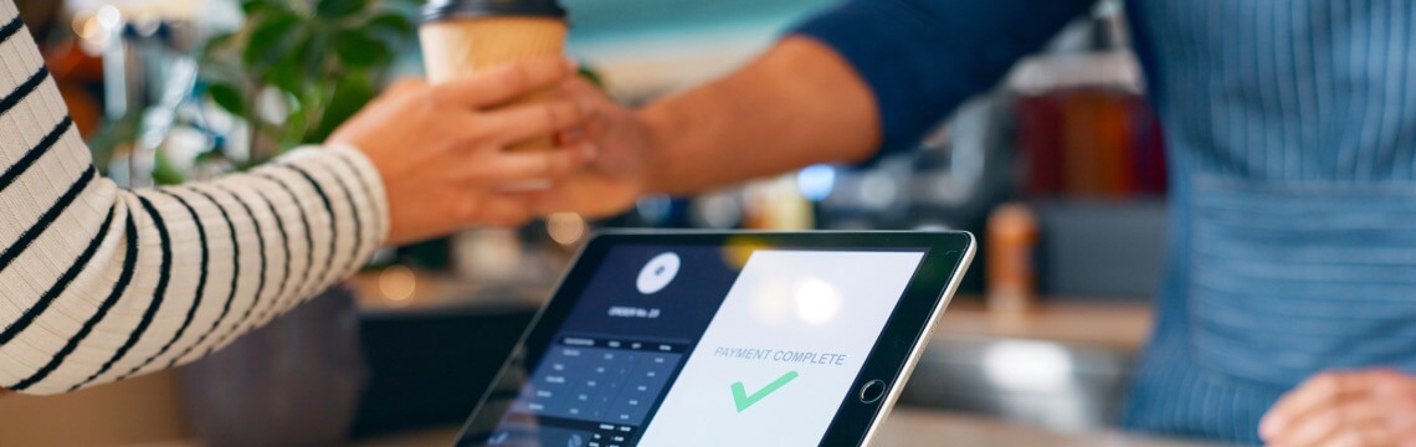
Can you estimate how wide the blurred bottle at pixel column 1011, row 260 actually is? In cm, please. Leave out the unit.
6.5
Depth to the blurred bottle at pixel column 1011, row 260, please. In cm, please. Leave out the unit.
278.9
